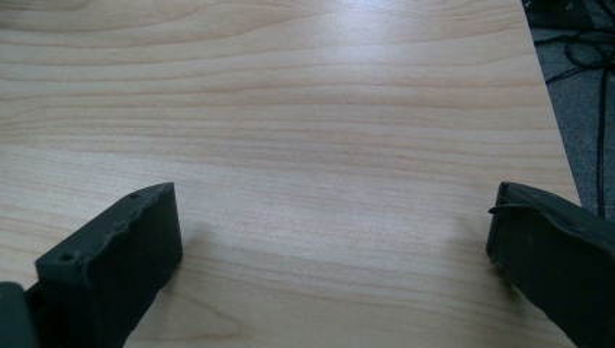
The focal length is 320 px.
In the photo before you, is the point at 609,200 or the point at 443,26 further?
the point at 609,200

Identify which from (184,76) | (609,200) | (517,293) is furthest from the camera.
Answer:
(609,200)

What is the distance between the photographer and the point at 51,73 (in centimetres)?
13.2

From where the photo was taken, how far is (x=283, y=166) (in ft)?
0.36

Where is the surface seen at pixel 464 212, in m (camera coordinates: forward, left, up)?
(0.103, -0.052, -0.013)

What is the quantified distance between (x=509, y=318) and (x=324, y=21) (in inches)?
5.30

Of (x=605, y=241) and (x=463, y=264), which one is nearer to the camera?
(x=605, y=241)

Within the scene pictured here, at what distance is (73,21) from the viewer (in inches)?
5.78

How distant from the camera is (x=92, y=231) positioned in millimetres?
61

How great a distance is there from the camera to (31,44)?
0.14m

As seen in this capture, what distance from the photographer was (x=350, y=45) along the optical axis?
5.44 inches

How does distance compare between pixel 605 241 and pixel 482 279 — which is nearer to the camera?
pixel 605 241

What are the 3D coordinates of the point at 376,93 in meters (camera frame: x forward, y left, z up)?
(0.126, -0.028, 0.032)

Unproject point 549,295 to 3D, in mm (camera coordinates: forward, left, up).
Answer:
(66, -51, -26)

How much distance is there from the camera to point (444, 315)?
89mm

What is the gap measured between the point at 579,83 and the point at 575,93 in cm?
5.0

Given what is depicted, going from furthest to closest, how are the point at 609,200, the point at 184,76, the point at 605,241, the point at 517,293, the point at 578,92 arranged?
the point at 578,92
the point at 609,200
the point at 184,76
the point at 517,293
the point at 605,241

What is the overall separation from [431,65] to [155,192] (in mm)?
117

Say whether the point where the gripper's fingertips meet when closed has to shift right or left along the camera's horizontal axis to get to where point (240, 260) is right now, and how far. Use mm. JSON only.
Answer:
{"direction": "left", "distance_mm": 29}

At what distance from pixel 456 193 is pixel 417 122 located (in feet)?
0.10

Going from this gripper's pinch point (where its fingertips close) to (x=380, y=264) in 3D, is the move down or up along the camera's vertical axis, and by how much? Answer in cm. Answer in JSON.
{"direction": "down", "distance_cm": 2.1}

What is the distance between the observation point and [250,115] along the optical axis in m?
0.12

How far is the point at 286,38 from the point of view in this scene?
140mm

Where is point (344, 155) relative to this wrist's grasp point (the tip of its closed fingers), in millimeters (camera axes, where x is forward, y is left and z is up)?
(1, -5, 13)

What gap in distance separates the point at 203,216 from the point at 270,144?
0.04m

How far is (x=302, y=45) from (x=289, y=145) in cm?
5.2

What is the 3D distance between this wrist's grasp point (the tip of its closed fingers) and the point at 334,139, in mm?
19
